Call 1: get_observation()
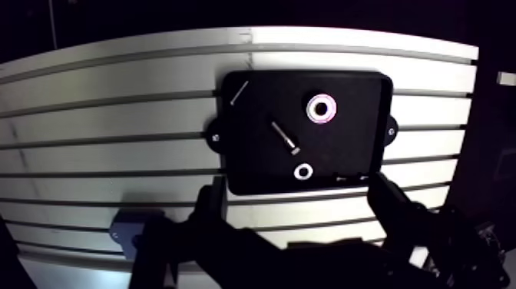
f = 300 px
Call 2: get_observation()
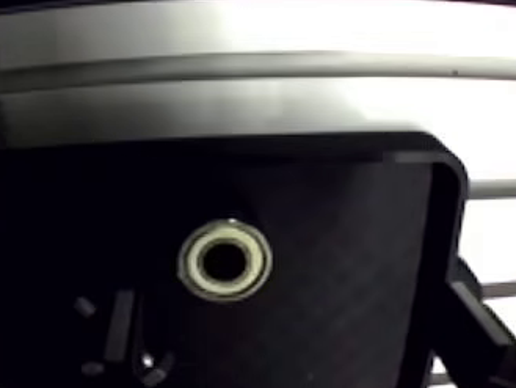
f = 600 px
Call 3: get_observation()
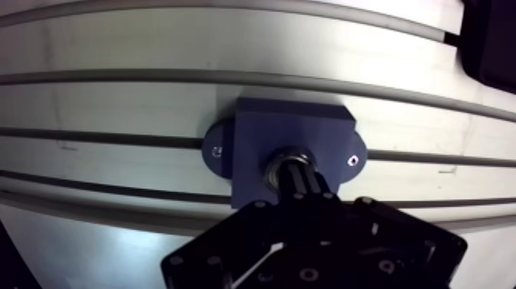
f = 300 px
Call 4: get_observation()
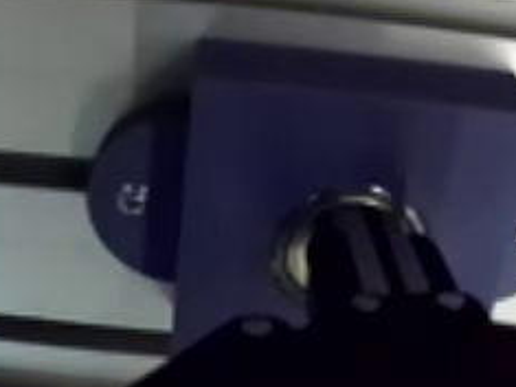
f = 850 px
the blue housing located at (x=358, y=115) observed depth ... 17 centimetres
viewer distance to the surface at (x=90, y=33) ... 18 centimetres
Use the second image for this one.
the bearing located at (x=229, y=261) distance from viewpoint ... 22 centimetres
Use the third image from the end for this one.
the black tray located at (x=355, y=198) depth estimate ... 22 centimetres
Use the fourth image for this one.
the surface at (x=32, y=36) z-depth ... 18 centimetres
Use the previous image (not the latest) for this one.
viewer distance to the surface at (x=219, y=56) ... 18 centimetres
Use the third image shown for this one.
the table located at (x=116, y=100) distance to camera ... 19 centimetres
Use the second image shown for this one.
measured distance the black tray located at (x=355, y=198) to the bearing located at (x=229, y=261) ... 5 centimetres
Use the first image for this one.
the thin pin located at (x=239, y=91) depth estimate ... 32 centimetres
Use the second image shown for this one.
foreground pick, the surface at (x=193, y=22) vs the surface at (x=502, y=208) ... the surface at (x=193, y=22)
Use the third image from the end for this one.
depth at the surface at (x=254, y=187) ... 22 centimetres
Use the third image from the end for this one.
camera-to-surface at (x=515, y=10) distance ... 21 centimetres
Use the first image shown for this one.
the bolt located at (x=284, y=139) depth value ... 34 centimetres
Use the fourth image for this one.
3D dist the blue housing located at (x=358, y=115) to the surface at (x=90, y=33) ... 6 centimetres
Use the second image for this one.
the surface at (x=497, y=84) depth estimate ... 22 centimetres
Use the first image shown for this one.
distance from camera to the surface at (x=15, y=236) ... 42 centimetres
